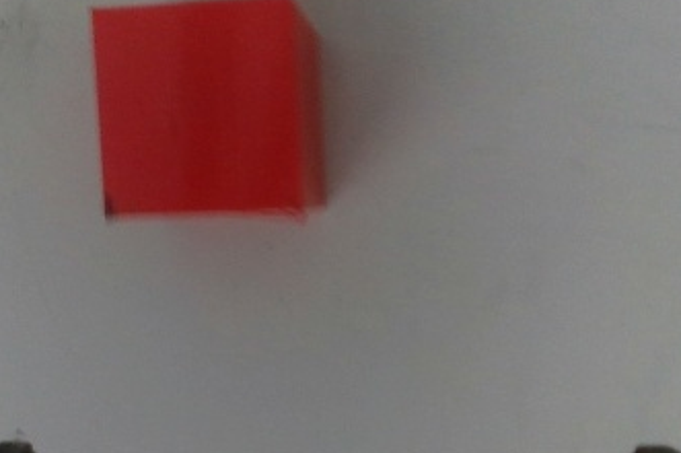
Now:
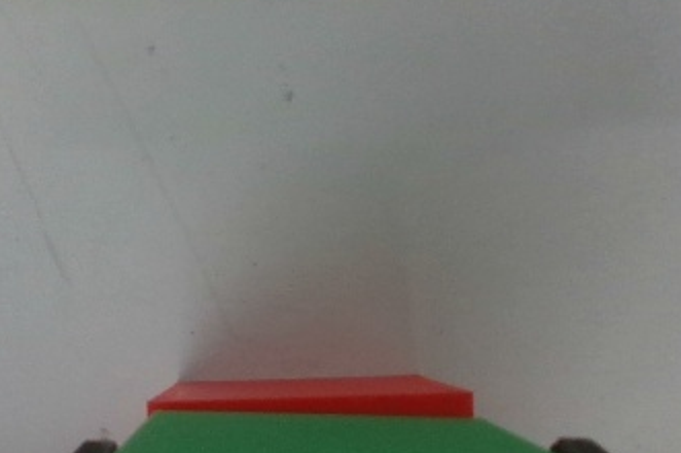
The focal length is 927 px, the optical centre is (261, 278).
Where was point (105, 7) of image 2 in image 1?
out of view
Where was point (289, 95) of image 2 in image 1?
out of view
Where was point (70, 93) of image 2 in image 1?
out of view
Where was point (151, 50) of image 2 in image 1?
out of view
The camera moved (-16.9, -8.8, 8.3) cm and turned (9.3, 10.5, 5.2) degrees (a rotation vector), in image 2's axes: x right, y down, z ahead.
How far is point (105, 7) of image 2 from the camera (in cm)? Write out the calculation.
Match in image 1: out of view, so can't triangulate
Estimated depth ≈ 17.9 cm
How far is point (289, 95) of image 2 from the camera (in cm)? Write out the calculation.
Match in image 1: out of view, so can't triangulate
Estimated depth ≈ 18.0 cm
